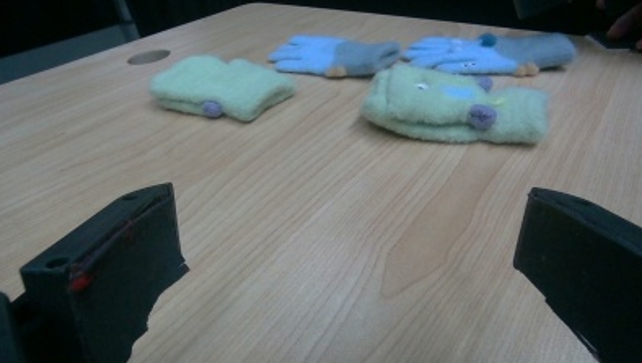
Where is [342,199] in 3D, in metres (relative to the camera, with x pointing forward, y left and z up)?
(0.193, -0.012, -0.010)

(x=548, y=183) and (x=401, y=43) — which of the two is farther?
(x=401, y=43)

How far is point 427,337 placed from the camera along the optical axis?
130 mm

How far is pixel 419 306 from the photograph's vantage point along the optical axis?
14.0 cm

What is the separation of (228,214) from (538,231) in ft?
0.480

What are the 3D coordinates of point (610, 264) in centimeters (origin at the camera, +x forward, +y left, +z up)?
(6.7, -5.5, -1.6)

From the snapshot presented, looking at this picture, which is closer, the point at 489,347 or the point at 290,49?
the point at 489,347

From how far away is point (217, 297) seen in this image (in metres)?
0.149

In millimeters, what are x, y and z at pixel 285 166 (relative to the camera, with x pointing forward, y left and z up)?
(220, 22, 9)

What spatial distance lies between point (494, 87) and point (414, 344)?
0.763ft

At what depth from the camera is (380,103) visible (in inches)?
9.11

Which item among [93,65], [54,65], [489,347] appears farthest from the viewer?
[54,65]

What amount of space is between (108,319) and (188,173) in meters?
0.169

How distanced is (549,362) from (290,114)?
0.709ft

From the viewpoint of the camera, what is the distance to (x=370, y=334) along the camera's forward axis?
0.132 meters

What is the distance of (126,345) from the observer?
6.7 centimetres

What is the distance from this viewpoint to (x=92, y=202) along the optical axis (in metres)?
0.206

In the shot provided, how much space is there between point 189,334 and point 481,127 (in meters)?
0.196

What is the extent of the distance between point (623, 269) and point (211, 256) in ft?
0.493

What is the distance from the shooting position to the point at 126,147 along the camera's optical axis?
0.254 m

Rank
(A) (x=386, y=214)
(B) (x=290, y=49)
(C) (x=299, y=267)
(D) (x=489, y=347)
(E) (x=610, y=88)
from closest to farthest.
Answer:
(D) (x=489, y=347)
(C) (x=299, y=267)
(A) (x=386, y=214)
(E) (x=610, y=88)
(B) (x=290, y=49)

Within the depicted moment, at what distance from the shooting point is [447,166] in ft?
0.685

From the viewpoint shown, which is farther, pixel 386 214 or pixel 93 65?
pixel 93 65
